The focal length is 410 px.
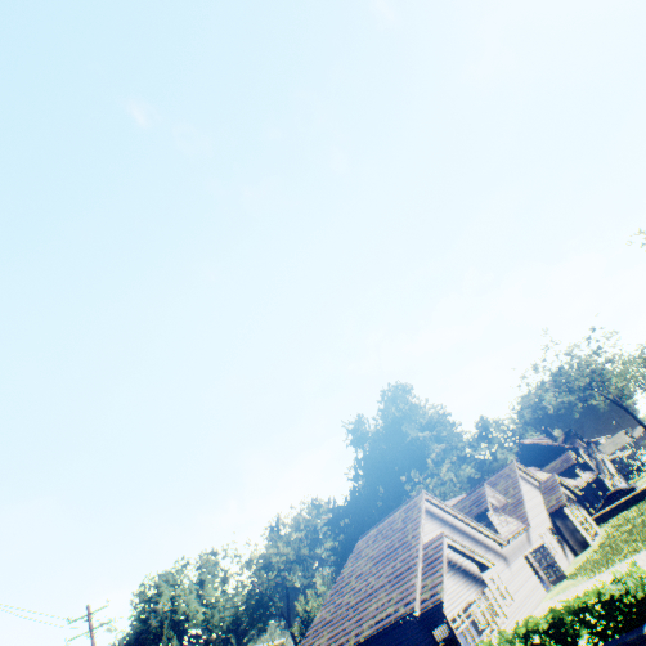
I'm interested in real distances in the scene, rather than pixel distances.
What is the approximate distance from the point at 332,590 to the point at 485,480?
17.6 metres

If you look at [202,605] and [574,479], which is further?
[202,605]

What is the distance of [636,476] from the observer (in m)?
57.5

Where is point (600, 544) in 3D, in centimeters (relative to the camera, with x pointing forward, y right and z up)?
(2630, 1934, -1558)

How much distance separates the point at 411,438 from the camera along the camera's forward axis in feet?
240

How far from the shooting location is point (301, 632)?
4247 cm

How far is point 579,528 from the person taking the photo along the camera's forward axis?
29358 mm

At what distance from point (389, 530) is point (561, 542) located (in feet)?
53.1

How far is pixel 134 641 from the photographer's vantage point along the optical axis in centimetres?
7300

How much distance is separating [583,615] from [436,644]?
26.4 feet

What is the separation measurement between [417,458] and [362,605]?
6058 centimetres

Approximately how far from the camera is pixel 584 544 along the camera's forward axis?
28705 millimetres

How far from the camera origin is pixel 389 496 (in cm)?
6972

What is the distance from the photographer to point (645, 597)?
953 centimetres

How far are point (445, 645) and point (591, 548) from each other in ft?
48.7

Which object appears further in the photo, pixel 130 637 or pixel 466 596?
pixel 130 637

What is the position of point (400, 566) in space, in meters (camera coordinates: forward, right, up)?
(18.88, 3.82, -11.77)

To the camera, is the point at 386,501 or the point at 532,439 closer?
the point at 532,439

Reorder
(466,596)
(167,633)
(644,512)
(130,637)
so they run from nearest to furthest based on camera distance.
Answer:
(466,596) < (644,512) < (167,633) < (130,637)

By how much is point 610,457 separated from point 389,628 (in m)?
67.0

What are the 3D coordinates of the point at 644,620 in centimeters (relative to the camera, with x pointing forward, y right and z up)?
(946, 820, -764)

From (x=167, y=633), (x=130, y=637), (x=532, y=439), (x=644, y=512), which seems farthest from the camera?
(x=130, y=637)

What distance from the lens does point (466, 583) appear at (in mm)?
17900
